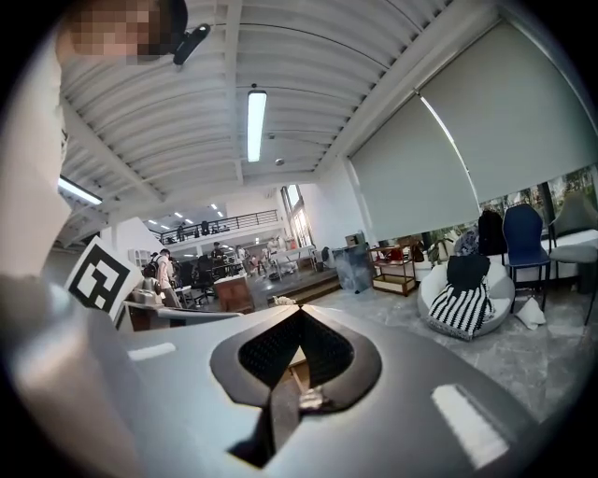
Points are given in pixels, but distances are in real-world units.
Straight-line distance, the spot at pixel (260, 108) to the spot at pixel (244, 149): 1.02 meters.
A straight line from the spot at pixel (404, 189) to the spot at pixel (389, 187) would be 0.26 meters long.
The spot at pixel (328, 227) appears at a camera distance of 3.47 meters.
